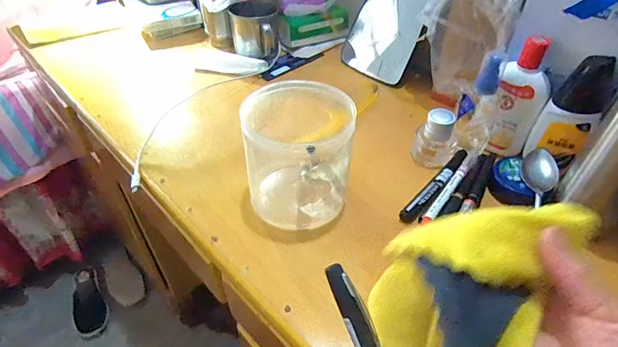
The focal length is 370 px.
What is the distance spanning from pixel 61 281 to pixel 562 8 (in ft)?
4.570

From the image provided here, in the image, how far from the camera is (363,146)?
51.7 cm

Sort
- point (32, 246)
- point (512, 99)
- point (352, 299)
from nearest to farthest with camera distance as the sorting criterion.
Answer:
point (352, 299) → point (512, 99) → point (32, 246)

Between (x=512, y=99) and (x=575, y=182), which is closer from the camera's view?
(x=575, y=182)

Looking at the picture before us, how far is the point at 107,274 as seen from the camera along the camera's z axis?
3.791 feet

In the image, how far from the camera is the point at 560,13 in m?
0.398

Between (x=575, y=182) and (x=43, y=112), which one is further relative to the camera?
(x=43, y=112)

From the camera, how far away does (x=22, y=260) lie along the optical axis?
3.436ft

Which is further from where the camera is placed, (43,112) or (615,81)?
(43,112)

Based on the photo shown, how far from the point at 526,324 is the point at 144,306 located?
3.635 feet

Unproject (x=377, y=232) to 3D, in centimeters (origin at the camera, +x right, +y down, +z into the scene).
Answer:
(7.5, 6.4, 40.3)

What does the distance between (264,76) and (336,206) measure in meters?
0.339

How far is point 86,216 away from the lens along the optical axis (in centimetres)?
108.5

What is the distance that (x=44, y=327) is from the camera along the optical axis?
3.580ft

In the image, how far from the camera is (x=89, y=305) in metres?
1.121

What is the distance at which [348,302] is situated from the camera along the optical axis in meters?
0.213

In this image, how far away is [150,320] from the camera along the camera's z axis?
1.078 meters

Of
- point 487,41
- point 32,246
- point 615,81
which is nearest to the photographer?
point 615,81

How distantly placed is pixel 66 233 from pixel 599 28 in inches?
49.18

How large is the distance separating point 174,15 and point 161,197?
468 millimetres

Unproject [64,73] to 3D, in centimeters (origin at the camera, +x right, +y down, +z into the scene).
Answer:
(-44.8, -18.3, 68.5)

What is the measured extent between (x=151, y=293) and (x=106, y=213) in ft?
0.898

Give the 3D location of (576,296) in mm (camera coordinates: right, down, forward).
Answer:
(159, 73, 222)
